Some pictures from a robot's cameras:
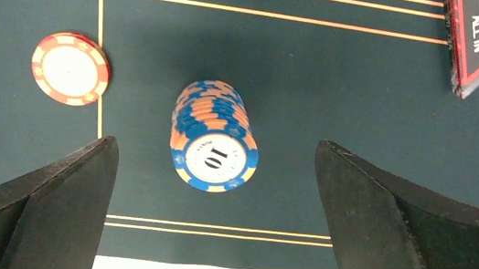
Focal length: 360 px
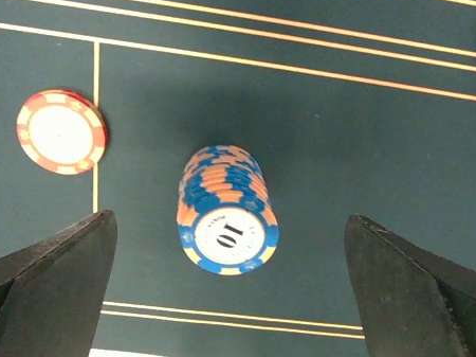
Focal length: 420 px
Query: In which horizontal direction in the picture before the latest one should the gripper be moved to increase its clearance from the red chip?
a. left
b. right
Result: b
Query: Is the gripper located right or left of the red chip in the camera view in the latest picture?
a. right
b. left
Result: a
